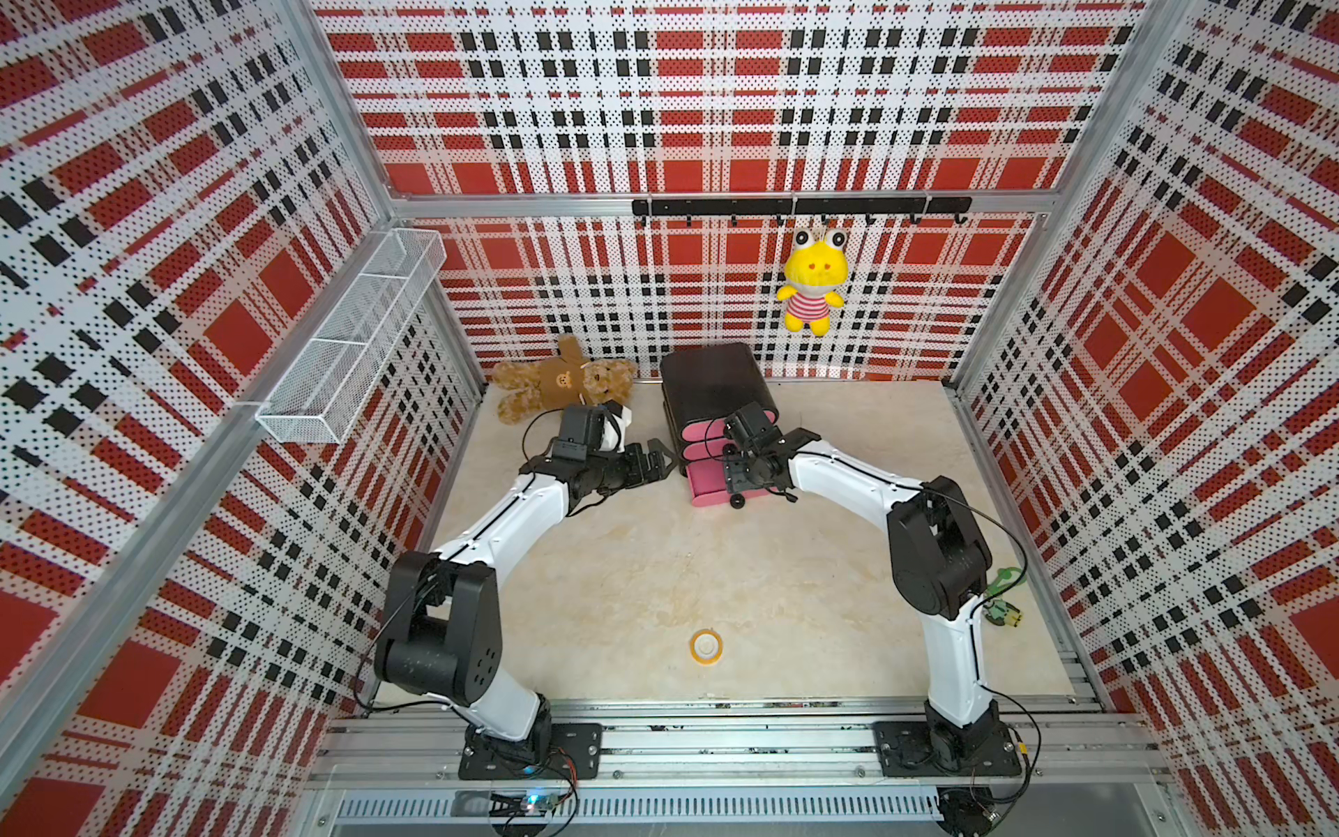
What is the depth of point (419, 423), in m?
1.044
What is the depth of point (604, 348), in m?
1.227
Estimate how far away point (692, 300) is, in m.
1.119
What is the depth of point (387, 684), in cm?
46.2
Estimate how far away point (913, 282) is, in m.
1.081
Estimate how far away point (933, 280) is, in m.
1.075
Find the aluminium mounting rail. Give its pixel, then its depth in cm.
(665, 745), 76.5 cm
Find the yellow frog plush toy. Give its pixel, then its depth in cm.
(815, 264), 93.0 cm
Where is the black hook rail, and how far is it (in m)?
(734, 212), 0.900 m
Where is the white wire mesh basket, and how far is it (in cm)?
(326, 388), 71.0 cm
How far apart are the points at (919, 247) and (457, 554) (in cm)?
97.8
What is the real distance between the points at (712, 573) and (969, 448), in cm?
64.5
